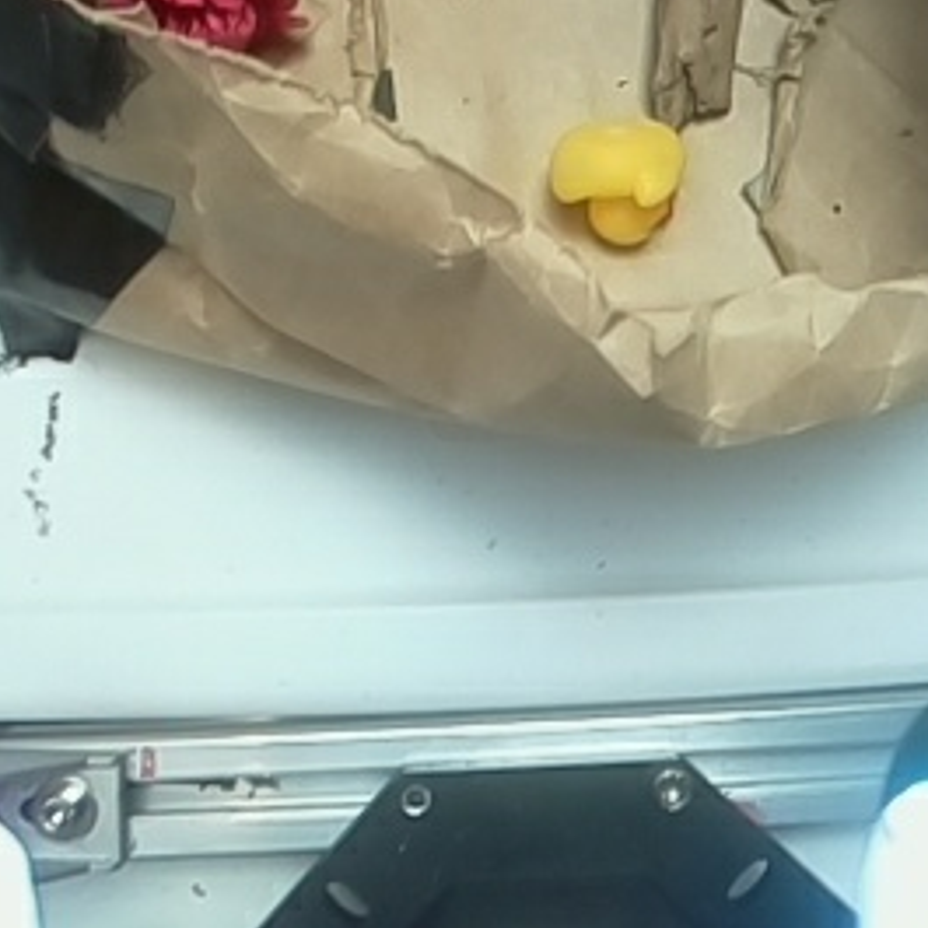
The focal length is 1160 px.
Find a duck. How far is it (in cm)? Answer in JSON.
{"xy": [611, 176], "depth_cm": 28.2}
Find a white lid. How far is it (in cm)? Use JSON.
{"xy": [506, 523], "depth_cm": 29.6}
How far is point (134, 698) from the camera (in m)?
0.297
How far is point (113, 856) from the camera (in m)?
0.290
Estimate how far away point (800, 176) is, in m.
0.300
